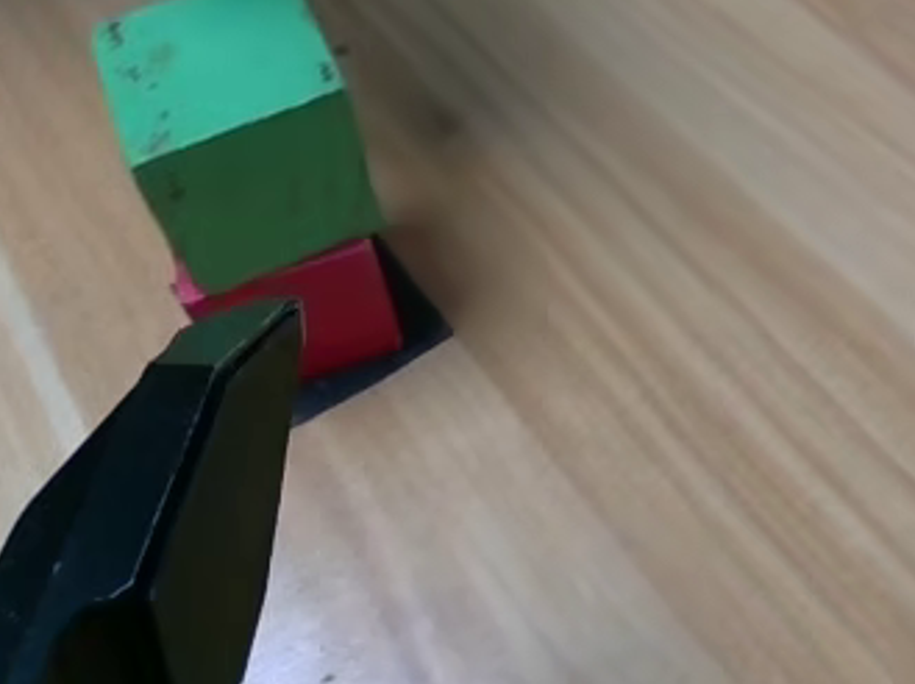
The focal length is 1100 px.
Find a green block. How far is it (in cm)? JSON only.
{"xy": [223, 87], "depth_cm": 19.8}
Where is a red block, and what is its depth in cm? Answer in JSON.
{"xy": [349, 318], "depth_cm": 23.8}
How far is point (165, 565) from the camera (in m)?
0.083
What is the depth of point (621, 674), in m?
0.207
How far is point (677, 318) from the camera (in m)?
0.253
